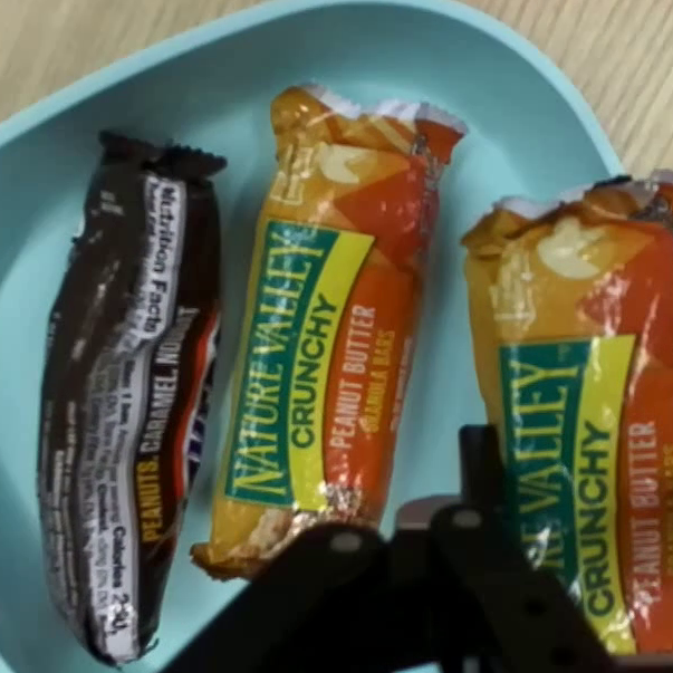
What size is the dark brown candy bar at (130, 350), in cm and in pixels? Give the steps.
True span ≈ 11.2 cm
Opposite edges: (88, 648), (159, 146)
Apparent span = sqrt((159 - 88)^2 + (648 - 146)^2) = 507 px
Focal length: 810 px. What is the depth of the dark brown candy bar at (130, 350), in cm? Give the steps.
Depth = focal length * true span / apparent span = 810 * 11.2 / 507 = 17.9 cm
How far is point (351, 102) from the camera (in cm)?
20.2
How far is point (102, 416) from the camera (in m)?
0.175
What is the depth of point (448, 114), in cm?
20.0
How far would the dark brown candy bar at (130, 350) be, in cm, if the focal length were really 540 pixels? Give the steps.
Depth = focal length * true span / apparent span = 540 * 11.2 / 507 = 11.9 cm
